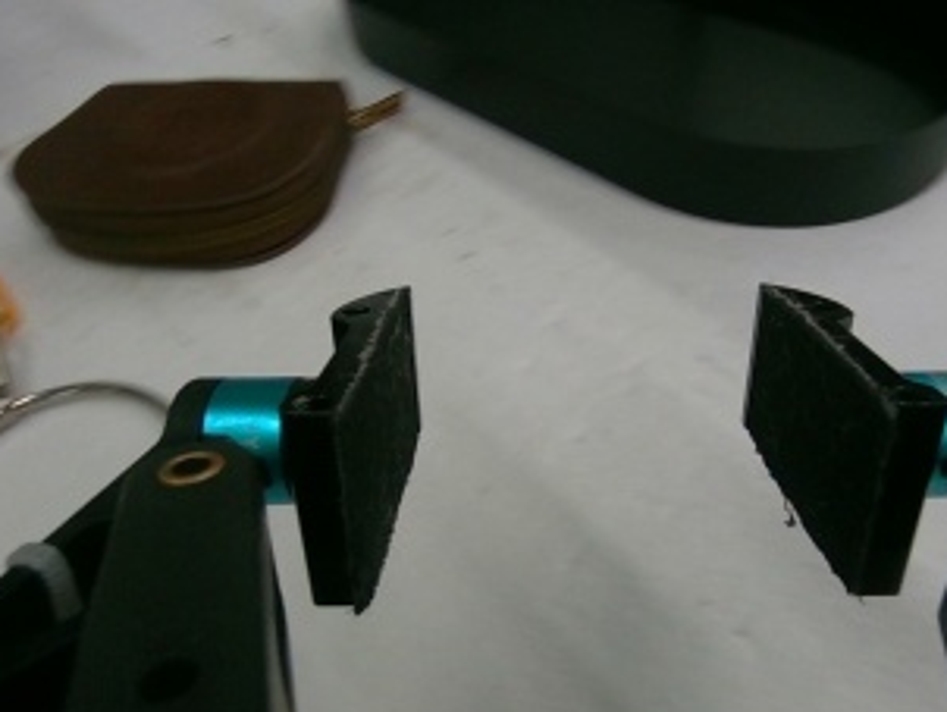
> width of the brown pouch? Reply in plain English.
About 10.6 centimetres, judging by the image.
